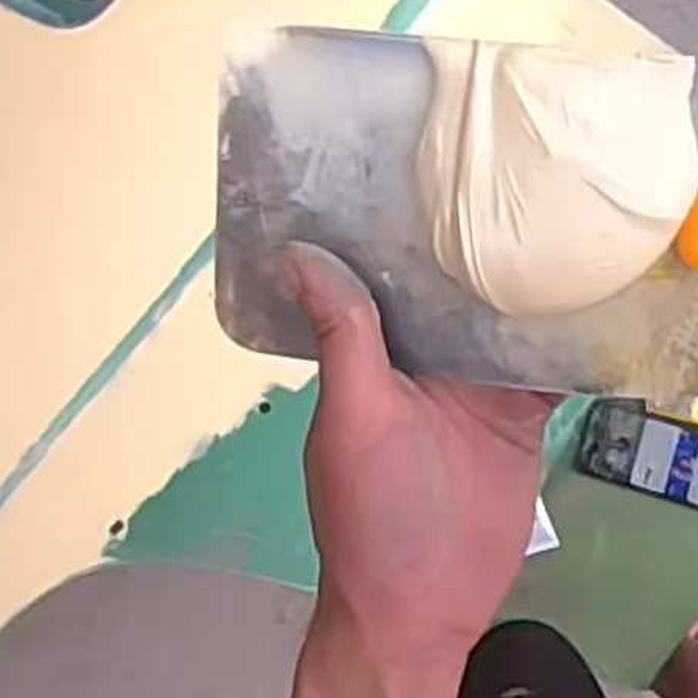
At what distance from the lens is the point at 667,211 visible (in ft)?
0.941

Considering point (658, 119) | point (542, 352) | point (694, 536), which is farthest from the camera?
point (694, 536)

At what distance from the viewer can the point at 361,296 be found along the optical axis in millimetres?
308

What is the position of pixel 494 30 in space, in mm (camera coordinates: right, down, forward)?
(153, -337, 1049)

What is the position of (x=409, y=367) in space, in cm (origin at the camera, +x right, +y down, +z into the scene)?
(2.0, 0.6, 32.9)

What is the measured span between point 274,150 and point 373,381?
7.7 centimetres

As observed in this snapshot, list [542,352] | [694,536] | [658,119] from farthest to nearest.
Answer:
[694,536] > [542,352] > [658,119]

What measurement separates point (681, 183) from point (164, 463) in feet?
2.717

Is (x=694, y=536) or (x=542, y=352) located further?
(x=694, y=536)

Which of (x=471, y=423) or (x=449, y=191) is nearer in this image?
(x=449, y=191)

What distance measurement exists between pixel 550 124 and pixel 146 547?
867 millimetres

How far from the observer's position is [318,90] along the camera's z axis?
0.307 m

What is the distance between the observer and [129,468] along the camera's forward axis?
1060 mm

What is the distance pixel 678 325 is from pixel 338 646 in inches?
5.58

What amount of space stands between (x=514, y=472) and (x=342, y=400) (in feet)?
0.248

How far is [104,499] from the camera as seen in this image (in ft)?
3.489

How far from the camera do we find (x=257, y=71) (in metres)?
0.309

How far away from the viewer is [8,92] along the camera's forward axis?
3.764ft

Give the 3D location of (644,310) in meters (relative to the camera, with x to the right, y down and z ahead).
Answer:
(0.091, -0.012, 0.308)

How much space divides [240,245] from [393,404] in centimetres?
7.0

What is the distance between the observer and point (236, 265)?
32.9 centimetres

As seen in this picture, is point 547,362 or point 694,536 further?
point 694,536

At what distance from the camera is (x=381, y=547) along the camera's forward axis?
0.310 m
